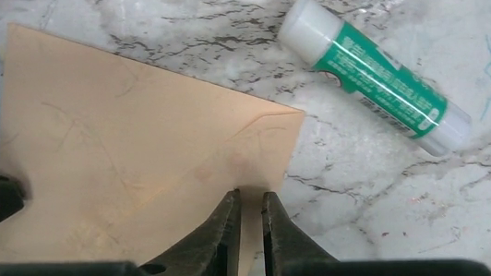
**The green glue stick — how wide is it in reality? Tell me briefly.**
17 millimeters wide.

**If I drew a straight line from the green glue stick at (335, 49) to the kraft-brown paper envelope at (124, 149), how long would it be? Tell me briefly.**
Roughly 90 millimeters.

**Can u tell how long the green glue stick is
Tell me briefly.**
About 77 millimeters, I think.

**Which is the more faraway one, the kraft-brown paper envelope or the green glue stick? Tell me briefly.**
The kraft-brown paper envelope is further away.

